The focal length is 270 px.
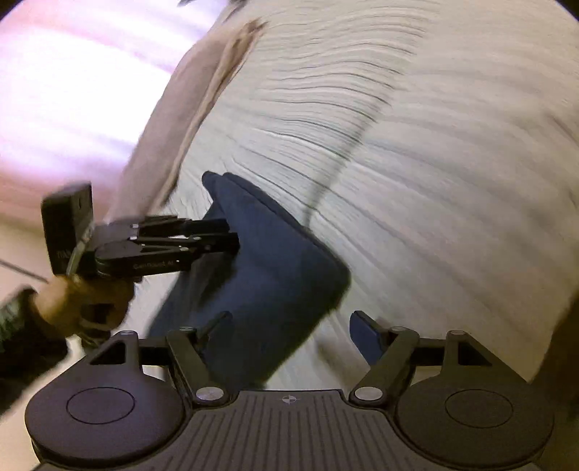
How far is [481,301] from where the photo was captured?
9.5 centimetres

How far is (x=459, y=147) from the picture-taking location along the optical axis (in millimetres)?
111

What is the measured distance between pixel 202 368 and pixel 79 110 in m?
1.642

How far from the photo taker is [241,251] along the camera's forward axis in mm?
232

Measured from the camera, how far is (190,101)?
437 millimetres

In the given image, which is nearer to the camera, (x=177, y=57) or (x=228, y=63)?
(x=228, y=63)

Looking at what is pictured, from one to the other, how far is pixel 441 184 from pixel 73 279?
29.5cm

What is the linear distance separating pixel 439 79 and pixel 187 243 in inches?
9.10

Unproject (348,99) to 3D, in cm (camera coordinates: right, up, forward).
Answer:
(4.9, 11.5, 17.7)

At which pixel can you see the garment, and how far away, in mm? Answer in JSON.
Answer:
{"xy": [275, 272], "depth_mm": 191}

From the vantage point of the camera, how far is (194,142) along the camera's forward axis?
44.0cm

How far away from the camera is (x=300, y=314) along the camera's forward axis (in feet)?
0.574

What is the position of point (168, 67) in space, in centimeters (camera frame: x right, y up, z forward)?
(-64.4, 99.6, 110.4)

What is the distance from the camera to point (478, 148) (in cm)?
10.3

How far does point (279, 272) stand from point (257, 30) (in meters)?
0.454

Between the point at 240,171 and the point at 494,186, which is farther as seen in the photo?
the point at 240,171

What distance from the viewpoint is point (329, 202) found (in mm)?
176

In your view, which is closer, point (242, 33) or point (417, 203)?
point (417, 203)
